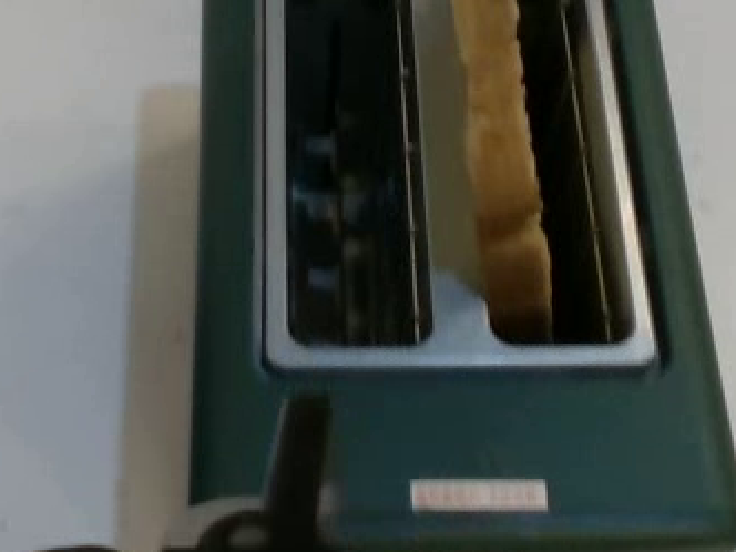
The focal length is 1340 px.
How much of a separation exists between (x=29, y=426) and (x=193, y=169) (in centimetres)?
11.6

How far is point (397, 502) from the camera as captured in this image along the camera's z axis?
29.9 centimetres

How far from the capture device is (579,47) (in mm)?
370

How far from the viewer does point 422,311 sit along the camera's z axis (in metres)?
0.333

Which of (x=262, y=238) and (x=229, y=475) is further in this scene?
(x=262, y=238)

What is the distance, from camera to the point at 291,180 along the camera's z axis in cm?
34.2

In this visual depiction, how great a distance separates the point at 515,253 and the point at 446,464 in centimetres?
5.1

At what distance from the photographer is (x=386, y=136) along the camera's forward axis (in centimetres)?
42.7

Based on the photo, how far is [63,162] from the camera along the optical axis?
519mm

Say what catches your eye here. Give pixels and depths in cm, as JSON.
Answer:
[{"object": "toaster", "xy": [462, 486], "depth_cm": 30.1}]

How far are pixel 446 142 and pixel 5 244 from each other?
0.734ft

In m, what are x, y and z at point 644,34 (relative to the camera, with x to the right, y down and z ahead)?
(0.076, -0.067, 0.365)

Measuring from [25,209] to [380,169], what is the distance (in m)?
0.147

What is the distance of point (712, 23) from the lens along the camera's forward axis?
22.26 inches

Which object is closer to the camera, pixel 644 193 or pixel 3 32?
pixel 644 193

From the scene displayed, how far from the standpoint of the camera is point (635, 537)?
0.302 meters

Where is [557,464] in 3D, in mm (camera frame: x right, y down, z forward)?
(43, 42, 304)

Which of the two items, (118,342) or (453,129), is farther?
(118,342)
